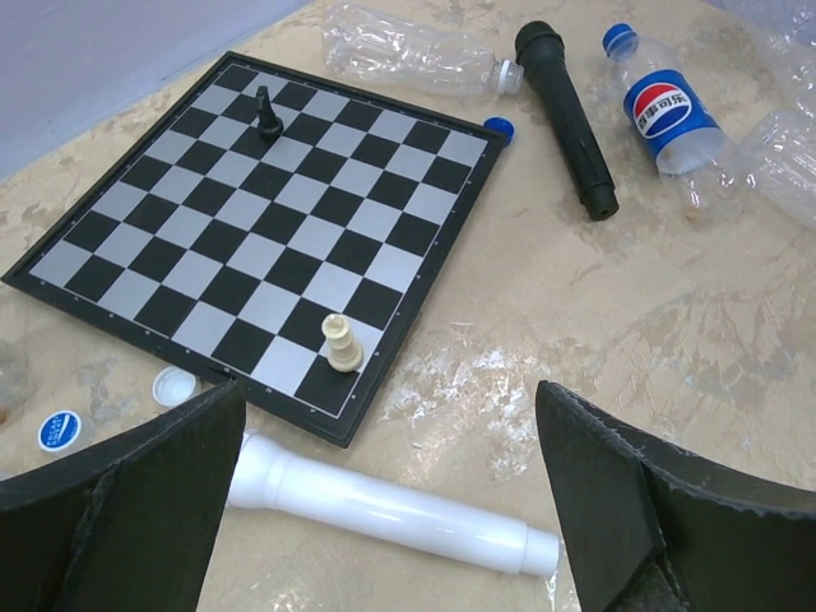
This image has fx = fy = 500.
Suppose the black microphone is to be moved into the bottle seen at 370,45's column of the photo. Is the needed shift toward the left?
=> yes
If you counted objects on each side of the photo's vertical midline, which side's count, left or right, would leave out the black microphone?
=> left
If you tore the picture into two strips with a vertical tear separating the bottle seen at 370,45 from the small blue cap seen at 497,124, which strip would the small blue cap seen at 497,124 be on, the left or right strip?
=> right
